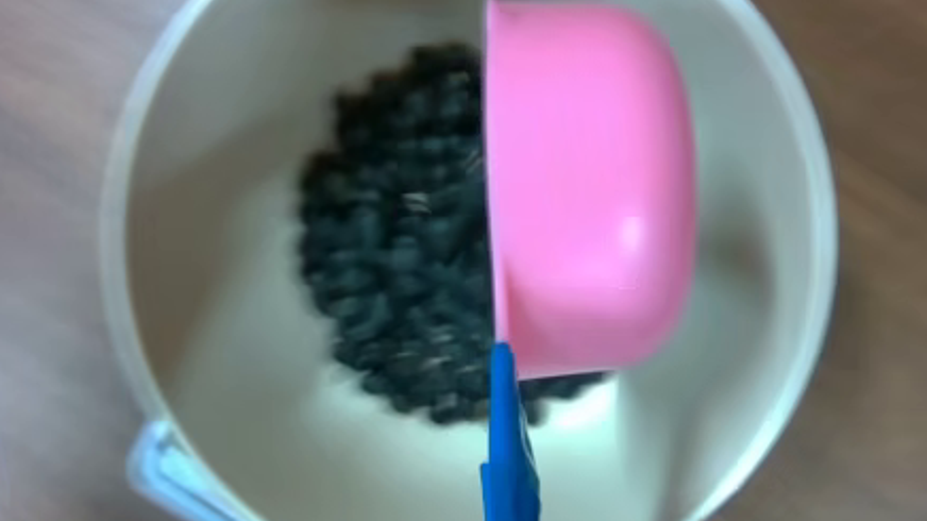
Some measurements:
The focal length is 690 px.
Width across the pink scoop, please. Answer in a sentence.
The width across the pink scoop works out to 0.040 meters.
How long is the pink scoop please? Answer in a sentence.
End to end, the pink scoop spans about 0.073 meters.
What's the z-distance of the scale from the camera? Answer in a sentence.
Looking through the camera, the scale is about 0.258 meters away.
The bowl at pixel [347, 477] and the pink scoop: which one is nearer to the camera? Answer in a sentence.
Between the bowl at pixel [347, 477] and the pink scoop, the lens is nearest to the pink scoop.
